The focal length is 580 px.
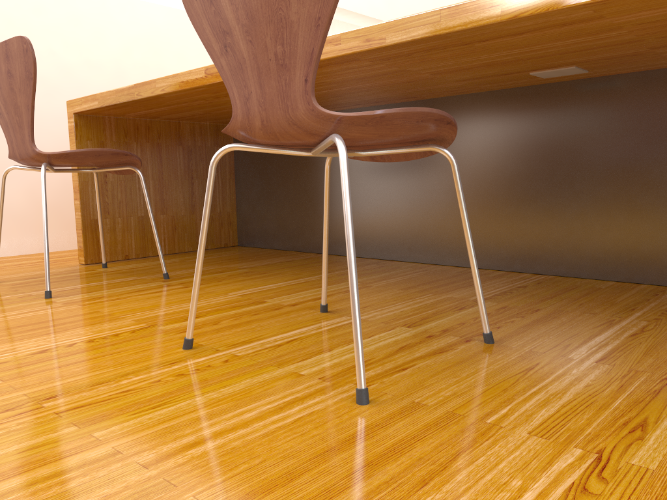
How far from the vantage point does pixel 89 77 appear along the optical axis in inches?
107

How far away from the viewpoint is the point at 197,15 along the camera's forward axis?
3.12 ft

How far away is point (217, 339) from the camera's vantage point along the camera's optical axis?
110 centimetres

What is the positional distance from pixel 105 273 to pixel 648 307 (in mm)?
1613

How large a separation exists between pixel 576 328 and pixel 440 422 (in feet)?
1.77

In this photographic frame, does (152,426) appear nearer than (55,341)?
Yes

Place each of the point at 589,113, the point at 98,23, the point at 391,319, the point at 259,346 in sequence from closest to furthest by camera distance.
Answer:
the point at 259,346
the point at 391,319
the point at 589,113
the point at 98,23

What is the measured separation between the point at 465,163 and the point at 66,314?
125 centimetres

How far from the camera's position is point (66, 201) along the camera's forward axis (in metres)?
2.67

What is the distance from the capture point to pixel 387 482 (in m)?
0.57

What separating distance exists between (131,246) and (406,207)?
1.10m

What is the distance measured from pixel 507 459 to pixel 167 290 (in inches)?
47.3

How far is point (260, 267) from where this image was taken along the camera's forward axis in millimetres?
2003

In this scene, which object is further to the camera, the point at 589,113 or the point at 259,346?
the point at 589,113

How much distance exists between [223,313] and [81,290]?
0.57 metres

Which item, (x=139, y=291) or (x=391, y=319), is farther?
(x=139, y=291)

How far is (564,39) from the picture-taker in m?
1.12

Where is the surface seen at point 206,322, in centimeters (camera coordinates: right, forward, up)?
(-27, 124, -16)

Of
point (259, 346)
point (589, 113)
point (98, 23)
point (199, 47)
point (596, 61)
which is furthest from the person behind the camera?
point (199, 47)

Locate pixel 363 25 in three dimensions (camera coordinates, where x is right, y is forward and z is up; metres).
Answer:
(0.23, 4.44, 1.72)

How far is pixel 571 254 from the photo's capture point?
5.47 feet

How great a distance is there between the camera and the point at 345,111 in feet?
7.14

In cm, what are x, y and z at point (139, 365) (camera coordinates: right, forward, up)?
(-32, 95, -19)
